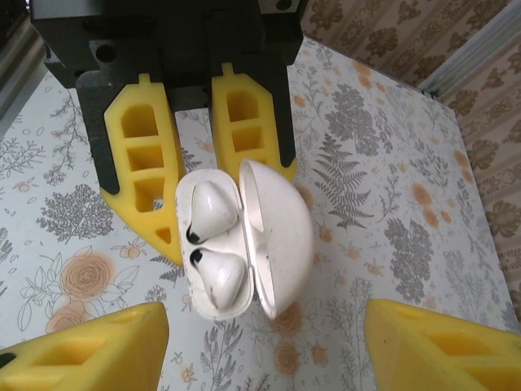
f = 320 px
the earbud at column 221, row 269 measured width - 0.013 meters
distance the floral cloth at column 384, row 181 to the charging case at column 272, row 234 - 0.454 meters
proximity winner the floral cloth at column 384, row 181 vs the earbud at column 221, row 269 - The earbud
